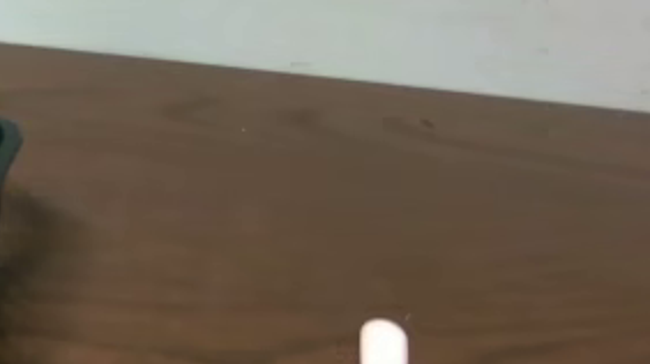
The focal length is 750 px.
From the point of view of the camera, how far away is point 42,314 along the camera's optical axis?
1.099 ft

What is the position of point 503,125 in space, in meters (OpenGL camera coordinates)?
(0.134, 0.045, -0.621)

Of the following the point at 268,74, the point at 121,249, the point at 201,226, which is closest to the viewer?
the point at 121,249

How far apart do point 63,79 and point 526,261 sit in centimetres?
34.6

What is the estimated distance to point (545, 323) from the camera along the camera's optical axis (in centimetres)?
41.6

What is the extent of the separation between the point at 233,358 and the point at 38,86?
29.4cm

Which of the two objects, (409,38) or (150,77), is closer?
(150,77)

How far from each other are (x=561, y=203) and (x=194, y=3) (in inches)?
11.79

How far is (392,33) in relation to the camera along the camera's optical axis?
62.0cm

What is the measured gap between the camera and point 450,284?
427mm

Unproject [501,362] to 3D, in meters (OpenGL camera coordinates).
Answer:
(0.081, -0.086, -0.381)

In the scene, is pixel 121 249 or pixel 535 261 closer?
pixel 121 249

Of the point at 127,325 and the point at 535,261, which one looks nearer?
the point at 127,325

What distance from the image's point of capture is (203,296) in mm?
373

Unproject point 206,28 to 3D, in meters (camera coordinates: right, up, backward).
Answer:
(-0.096, 0.123, -0.591)

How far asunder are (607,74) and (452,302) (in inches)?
13.46

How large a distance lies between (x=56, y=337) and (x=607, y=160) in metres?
0.435

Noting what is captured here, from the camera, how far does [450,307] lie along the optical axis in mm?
409

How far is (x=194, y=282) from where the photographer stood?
38.0cm

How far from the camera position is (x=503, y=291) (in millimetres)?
432

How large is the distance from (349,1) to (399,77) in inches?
3.28

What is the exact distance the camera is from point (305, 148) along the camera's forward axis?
0.527 m

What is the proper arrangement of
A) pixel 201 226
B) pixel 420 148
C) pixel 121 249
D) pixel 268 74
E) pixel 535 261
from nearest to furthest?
pixel 121 249 → pixel 201 226 → pixel 535 261 → pixel 420 148 → pixel 268 74
